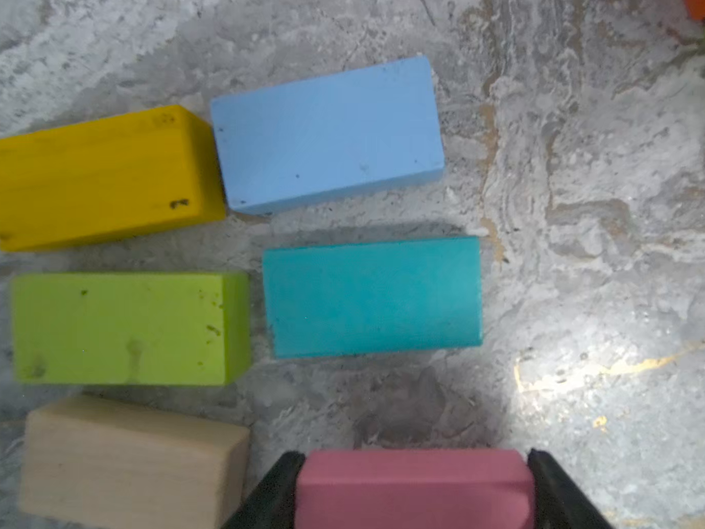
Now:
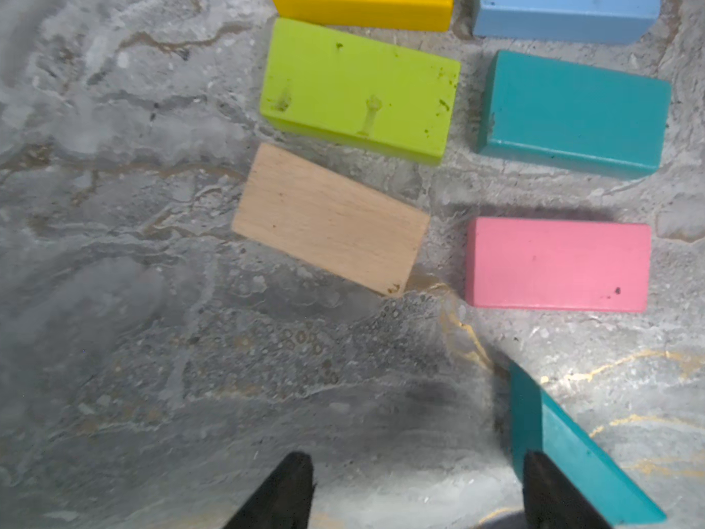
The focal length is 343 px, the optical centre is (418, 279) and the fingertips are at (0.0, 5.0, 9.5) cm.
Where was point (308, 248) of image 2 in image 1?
[103, 515]
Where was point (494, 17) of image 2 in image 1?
[255, 208]
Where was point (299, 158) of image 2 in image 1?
[72, 420]
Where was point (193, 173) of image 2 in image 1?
out of view
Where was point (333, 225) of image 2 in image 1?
[124, 485]
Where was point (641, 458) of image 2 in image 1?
out of view
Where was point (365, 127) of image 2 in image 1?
[132, 374]
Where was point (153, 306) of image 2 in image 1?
out of view
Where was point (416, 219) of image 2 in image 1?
[210, 461]
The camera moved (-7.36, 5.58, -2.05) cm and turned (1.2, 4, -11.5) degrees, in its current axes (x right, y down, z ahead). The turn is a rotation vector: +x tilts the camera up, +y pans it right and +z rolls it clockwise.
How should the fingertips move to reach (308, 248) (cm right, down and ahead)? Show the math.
In image 1: (103, 515)
Lens distortion: small
Corrected for the turn = (103, 515) rotated by (-1.2, -4, 11.5) degrees = (4, 468)
Disparity in x = 4 − 308 = -304 px
Pixels from centre = 4 − 418 = -414 px
Depth = (focal length × move right − pixels from centre × move ahead) ÷ disparity = (343 × (-7.36) − (-414) × (-2.05)) ÷ (-304) = (-2524.48 − 848.7) ÷ (-304) = -3373.18 ÷ (-304) = 11.1 cm
Right of the camera = (x − centre x) × depth ÷ focal length = (308 − 418) × 11.1 ÷ 343 = -3.6 cm
Down from the camera = (y − centre y) × depth ÷ focal length = (248 − 279) × 11.1 ÷ 343 = -1.0 cm
From the fingertips = (right, down, depth) − fingertips = (-3.6, -1.0, 11.1) − (0.0, 5.0, 9.5) = (-3.6, -6.0, 1.6) cm
Would the fingertips close on that exact spot? no
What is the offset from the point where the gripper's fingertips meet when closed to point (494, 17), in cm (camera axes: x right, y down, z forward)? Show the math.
In image 1: (255, 208)
Lens distortion: small
Corrected for the turn = (255, 208) rotated by (-1.2, -4, 11.5) degrees = (243, 179)
Disparity in x = 243 − 494 = -251 px
Pixels from centre = 243 − 418 = -175 px
Depth = (focal length × move right − pixels from centre × move ahead) ÷ disparity = (343 × (-7.36) − (-175) × (-2.05)) ÷ (-251) = (-2524.48 − 358.75) ÷ (-251) = -2883.23 ÷ (-251) = 11.5 cm
Right of the camera ≈ 2.5 cm
Down from the camera ≈ -8.2 cm
From the fingertips = (right, down, depth) − fingertips = (2.5, -8.2, 11.5) − (0.0, 5.0, 9.5) = (2.5, -13.2, 2.0) cm
Would the fingertips close on that exact spot? no
